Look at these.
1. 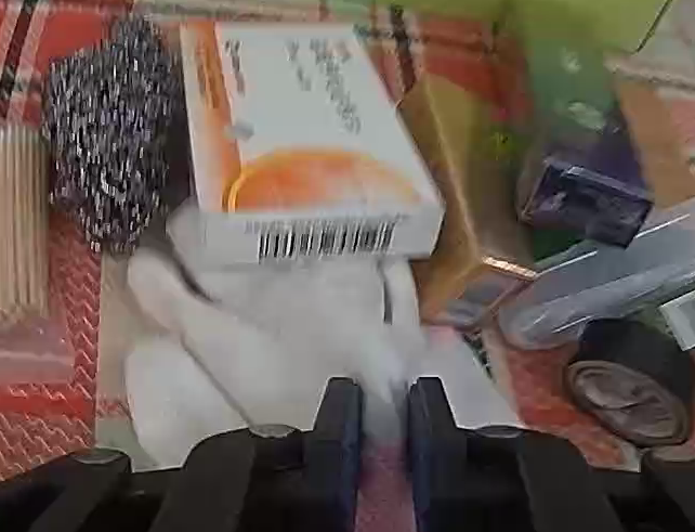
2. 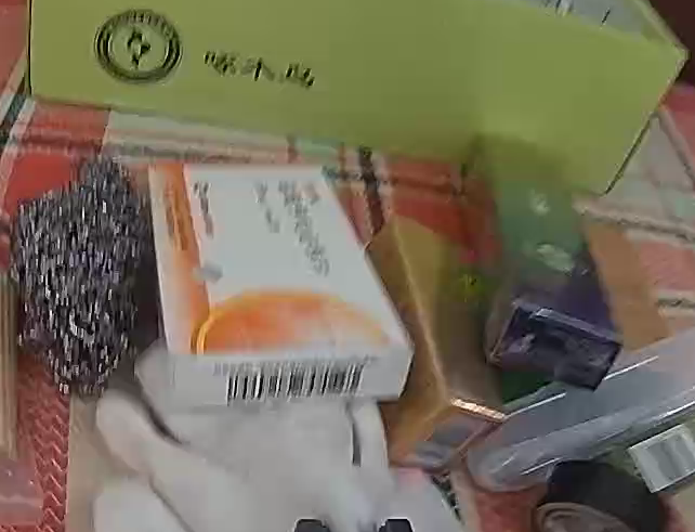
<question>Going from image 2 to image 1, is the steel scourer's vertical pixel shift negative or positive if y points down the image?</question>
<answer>negative</answer>
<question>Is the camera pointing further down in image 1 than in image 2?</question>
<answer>yes</answer>
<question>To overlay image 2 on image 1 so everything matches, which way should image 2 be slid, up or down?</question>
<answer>up</answer>
